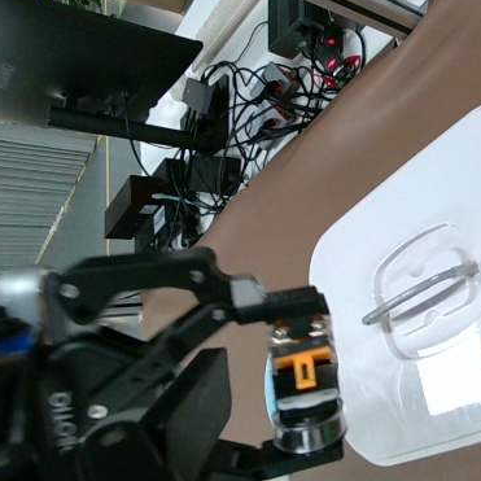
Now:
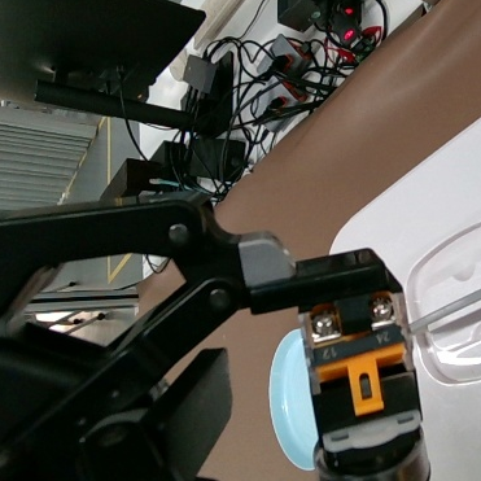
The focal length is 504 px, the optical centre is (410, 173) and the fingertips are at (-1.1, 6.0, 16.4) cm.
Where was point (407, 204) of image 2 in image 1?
[373, 215]
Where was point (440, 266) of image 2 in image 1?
[399, 266]
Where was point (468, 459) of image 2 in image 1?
[421, 417]
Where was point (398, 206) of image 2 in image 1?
[366, 218]
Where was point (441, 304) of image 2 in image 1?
[399, 296]
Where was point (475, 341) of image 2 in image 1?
[425, 325]
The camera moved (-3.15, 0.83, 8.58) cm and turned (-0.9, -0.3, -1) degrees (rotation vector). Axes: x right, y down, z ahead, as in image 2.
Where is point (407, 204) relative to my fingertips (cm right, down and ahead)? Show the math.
Same point in image 1: (373, 215)
Lens distortion: small
Corrected for the turn = (373, 215) rotated by (0.9, 0.3, 1) degrees = (375, 206)
Disparity in x = 375 − 407 = -32 px
Pixels from centre = 375 − 410 = -35 px
Depth = (focal length × move right − pixels from centre × move ahead) ÷ disparity = (504 × (-3.15) − (-35) × 8.58) ÷ (-32) = (-1587.6 − (-300.3)) ÷ (-32) = -1287.3 ÷ (-32) = 40.2 cm
Right of the camera = (x − centre x) × depth ÷ focal length = (407 − 410) × 40.2 ÷ 504 = -0.2 cm
Down from the camera = (y − centre y) × depth ÷ focal length = (204 − 173) × 40.2 ÷ 504 = 2.5 cm
From the fingertips = (right, down, depth) − fingertips = (-0.2, 2.5, 40.2) − (-1.1, 6.0, 16.4) = (0.9, -3.5, 23.8) cm
Is that point where the fingertips would close? no
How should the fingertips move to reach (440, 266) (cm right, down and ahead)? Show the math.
Same point in image 1: (399, 266)
Lens distortion: small
Corrected for the turn = (399, 266) rotated by (0.9, 0.3, 1) degrees = (400, 258)
Disparity in x = 400 − 440 = -40 px
Pixels from centre = 400 − 410 = -10 px
Depth = (focal length × move right − pixels from centre × move ahead) ÷ disparity = (504 × (-3.15) − (-10) × 8.58) ÷ (-40) = (-1587.6 − (-85.8)) ÷ (-40) = -1501.8 ÷ (-40) = 37.5 cm
Right of the camera = (x − centre x) × depth ÷ focal length = (440 − 410) × 37.5 ÷ 504 = 2.2 cm
Down from the camera = (y − centre y) × depth ÷ focal length = (266 − 173) × 37.5 ÷ 504 = 6.9 cm
From the fingertips = (right, down, depth) − fingertips = (2.2, 6.9, 37.5) − (-1.1, 6.0, 16.4) = (3.3, 0.9, 21.1) cm
Is that point where the fingertips would close? no
